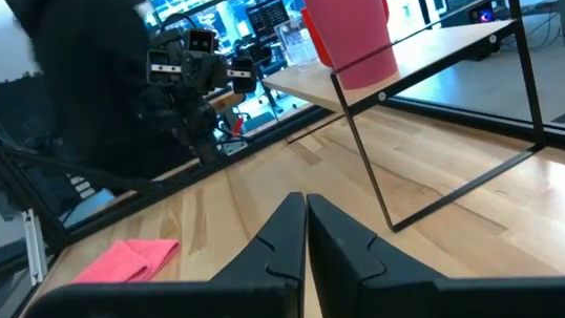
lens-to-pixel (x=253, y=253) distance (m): 0.07
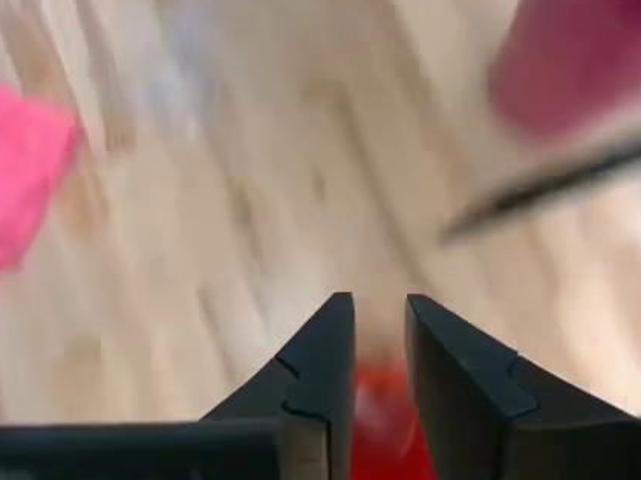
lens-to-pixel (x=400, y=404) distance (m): 0.37
